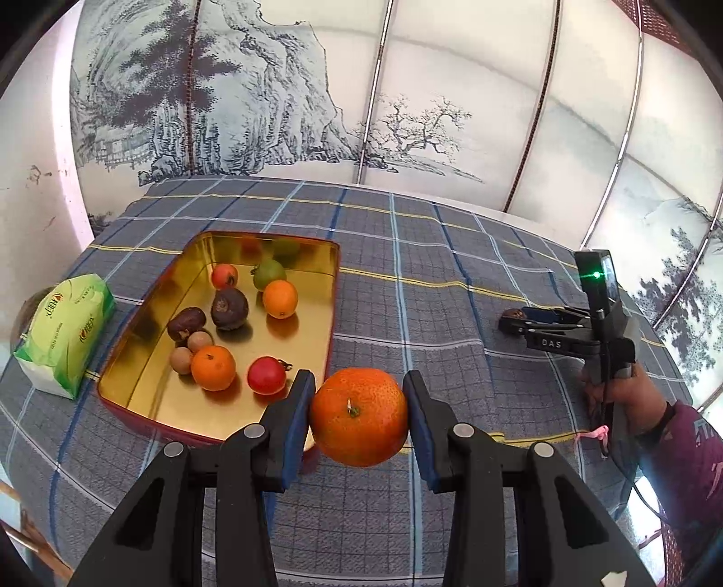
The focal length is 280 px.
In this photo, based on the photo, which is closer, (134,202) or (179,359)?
(179,359)

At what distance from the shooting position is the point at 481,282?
0.379 m

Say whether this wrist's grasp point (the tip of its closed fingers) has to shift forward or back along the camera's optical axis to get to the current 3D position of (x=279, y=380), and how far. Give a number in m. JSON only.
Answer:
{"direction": "forward", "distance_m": 0.074}

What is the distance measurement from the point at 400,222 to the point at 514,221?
393mm

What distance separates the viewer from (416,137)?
657mm

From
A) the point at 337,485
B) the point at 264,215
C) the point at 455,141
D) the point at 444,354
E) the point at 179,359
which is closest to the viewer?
the point at 337,485

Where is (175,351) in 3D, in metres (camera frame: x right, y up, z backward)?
(-0.158, -0.038, -0.199)

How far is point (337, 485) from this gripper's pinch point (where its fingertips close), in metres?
0.101

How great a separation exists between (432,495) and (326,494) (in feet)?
0.255

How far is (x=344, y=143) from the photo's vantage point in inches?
26.10

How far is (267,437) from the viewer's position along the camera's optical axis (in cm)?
7.1

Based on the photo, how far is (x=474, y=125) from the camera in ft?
2.020

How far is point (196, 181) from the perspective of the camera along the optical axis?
0.553 m

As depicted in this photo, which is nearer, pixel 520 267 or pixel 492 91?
pixel 520 267

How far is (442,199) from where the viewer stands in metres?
0.648

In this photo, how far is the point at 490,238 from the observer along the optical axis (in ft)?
1.687

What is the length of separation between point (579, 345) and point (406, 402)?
22.1 cm

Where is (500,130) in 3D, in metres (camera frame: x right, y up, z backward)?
(0.412, 0.516, -0.614)

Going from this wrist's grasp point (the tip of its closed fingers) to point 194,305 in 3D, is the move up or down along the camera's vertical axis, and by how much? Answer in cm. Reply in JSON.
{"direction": "up", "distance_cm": 3.6}

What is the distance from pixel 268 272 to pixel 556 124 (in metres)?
0.940

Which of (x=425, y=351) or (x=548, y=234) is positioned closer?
(x=425, y=351)

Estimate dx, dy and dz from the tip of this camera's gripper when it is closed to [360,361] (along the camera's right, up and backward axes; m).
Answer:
(0.001, -0.016, -0.122)

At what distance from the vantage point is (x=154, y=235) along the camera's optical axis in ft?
1.181

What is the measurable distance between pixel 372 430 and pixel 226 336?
0.211 metres

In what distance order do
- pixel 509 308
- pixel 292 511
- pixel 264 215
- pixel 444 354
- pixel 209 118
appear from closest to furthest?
1. pixel 292 511
2. pixel 444 354
3. pixel 509 308
4. pixel 264 215
5. pixel 209 118

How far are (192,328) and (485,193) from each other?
859 mm

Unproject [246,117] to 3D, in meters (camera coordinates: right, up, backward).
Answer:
(-0.295, 0.493, -0.556)
